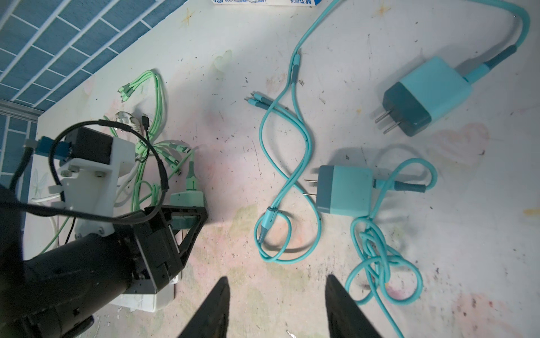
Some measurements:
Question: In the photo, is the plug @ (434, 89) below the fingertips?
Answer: No.

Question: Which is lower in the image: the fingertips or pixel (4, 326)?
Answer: In the image, pixel (4, 326) appears lower than the fingertips.

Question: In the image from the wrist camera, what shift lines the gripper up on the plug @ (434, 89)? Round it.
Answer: To line the gripper up with the plug @ (434, 89), it should move 13 centimetres to the right and 8 centimetres up.

